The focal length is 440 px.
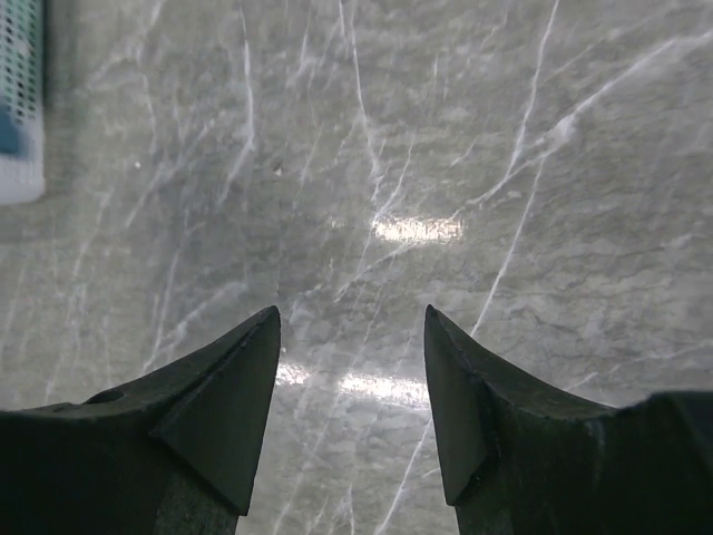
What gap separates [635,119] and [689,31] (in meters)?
0.059

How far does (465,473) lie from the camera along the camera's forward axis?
0.086 metres

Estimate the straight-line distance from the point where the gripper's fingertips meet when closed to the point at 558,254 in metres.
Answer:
0.208

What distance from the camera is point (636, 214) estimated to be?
0.930 ft

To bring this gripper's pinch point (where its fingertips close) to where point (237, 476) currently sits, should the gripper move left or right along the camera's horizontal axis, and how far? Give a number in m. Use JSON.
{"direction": "left", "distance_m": 0.025}

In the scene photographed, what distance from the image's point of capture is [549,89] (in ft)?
0.996

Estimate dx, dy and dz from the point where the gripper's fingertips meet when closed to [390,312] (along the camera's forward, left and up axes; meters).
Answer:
(0.200, -0.025, -0.019)

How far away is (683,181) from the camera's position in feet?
0.898

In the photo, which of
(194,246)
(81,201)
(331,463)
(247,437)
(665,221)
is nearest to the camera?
(247,437)

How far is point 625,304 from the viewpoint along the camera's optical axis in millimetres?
286

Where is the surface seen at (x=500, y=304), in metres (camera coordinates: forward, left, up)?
(0.317, -0.098, -0.028)

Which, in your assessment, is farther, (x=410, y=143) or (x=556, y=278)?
(x=410, y=143)

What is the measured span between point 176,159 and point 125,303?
164mm

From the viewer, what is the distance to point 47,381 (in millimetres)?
517

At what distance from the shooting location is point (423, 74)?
1.109 ft

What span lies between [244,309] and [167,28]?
11.72 inches

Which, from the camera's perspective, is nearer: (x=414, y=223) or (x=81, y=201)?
(x=414, y=223)

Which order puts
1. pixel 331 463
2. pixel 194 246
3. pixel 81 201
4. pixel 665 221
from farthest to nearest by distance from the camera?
1. pixel 81 201
2. pixel 194 246
3. pixel 331 463
4. pixel 665 221

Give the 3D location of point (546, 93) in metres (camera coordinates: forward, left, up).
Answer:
(0.304, -0.126, 0.121)

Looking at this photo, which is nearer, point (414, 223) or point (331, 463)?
point (414, 223)

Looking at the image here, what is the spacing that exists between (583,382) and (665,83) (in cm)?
20.2

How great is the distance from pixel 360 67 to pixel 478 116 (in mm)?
109

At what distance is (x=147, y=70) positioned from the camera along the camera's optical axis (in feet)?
1.483

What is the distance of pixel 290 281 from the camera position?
385 millimetres

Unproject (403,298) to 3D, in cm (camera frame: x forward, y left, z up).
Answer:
(34.5, -3.0, -2.6)

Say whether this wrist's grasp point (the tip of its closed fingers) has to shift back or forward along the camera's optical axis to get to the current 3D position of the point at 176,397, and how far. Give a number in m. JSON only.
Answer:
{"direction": "back", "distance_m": 0.073}

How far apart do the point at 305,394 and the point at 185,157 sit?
25.8 cm
